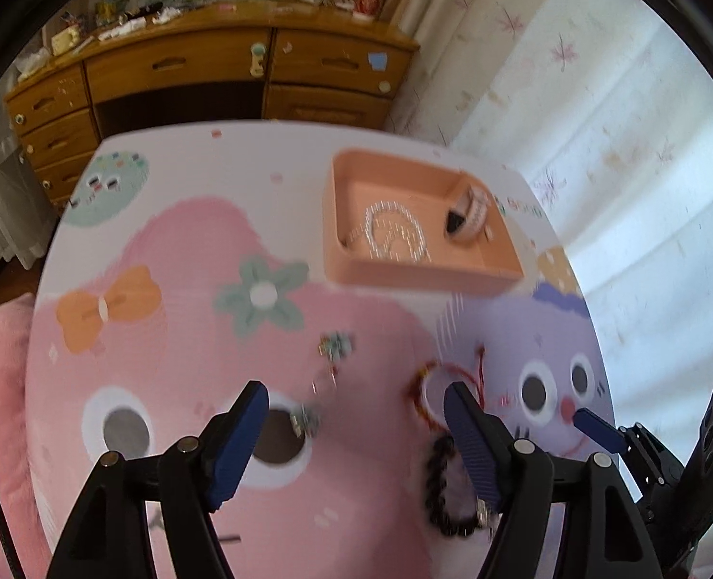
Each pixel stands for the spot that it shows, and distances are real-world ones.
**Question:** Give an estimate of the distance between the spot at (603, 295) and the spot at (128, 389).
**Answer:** 54.5 cm

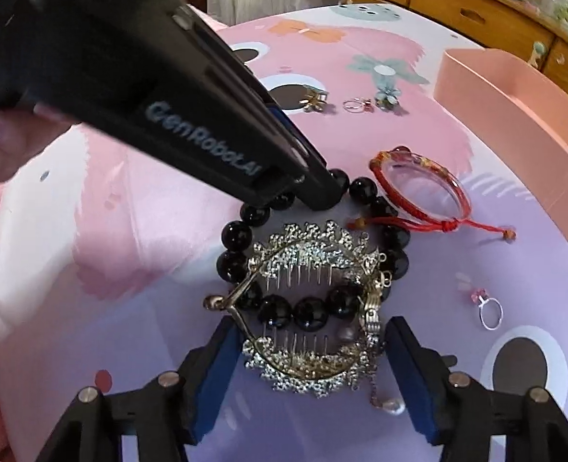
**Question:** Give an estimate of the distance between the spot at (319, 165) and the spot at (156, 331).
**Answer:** 11.1 cm

